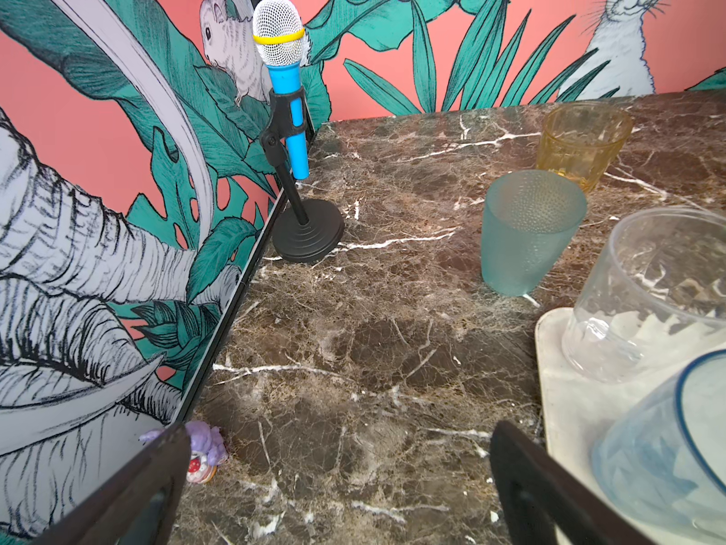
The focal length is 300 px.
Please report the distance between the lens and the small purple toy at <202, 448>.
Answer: 0.285 metres
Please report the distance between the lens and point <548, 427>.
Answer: 0.290 metres
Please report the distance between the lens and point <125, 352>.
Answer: 0.320 metres
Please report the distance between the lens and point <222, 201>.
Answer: 0.449 metres
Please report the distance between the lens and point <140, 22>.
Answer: 0.305 metres
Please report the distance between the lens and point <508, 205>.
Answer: 0.292 metres
